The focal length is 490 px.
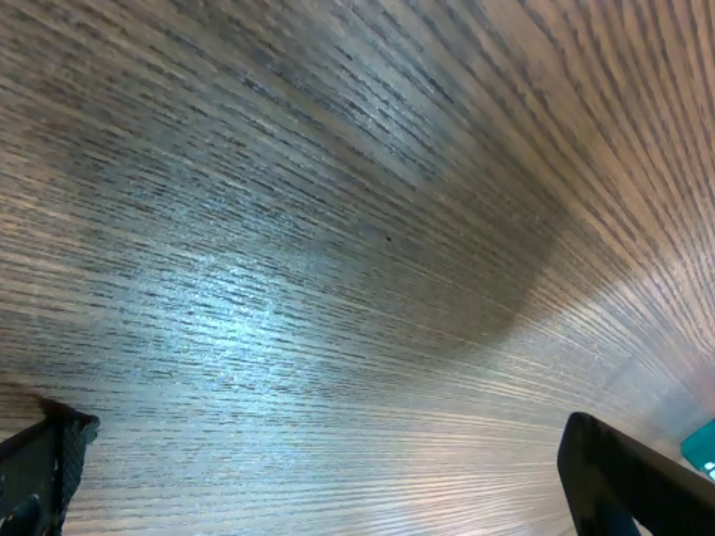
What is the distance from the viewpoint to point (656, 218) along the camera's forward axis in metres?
0.152

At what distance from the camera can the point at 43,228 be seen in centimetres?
6.5

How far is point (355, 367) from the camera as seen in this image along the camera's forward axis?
0.130 m

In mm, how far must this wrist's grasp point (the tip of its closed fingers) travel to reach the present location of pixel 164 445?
45

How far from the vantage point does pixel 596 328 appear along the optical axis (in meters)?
0.195

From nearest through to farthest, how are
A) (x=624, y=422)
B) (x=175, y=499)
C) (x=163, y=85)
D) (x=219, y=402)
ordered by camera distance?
(x=163, y=85)
(x=219, y=402)
(x=175, y=499)
(x=624, y=422)

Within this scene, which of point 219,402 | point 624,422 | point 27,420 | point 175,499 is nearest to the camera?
point 27,420

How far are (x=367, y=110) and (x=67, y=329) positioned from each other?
6.2 cm

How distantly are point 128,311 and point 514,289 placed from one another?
10.4cm

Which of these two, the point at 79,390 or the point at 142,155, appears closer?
the point at 142,155

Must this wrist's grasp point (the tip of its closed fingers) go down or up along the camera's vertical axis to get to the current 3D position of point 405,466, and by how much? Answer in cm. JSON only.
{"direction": "down", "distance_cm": 5.1}

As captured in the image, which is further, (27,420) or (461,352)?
(461,352)

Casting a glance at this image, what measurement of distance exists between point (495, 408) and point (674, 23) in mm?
153

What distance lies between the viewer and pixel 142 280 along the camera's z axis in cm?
7.9

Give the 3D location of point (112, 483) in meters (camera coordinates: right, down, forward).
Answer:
(-0.061, 0.054, 0.115)

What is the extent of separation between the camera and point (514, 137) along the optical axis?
9.8 cm

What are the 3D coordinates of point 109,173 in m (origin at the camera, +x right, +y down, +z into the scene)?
(-0.034, -0.013, 0.064)

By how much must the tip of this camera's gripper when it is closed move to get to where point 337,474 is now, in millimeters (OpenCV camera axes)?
(1, 42, 83)

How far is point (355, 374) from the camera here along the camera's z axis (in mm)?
133

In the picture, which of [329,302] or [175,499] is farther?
[175,499]

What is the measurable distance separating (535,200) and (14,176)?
103 mm

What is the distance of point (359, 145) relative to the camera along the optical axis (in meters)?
0.082

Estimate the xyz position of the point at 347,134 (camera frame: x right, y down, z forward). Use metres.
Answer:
(-0.002, -0.022, 0.079)

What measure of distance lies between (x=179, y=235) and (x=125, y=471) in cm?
7.3

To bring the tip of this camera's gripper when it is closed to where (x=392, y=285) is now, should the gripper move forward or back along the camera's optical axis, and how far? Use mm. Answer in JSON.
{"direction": "forward", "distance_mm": 18}

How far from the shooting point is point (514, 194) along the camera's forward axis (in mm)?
111
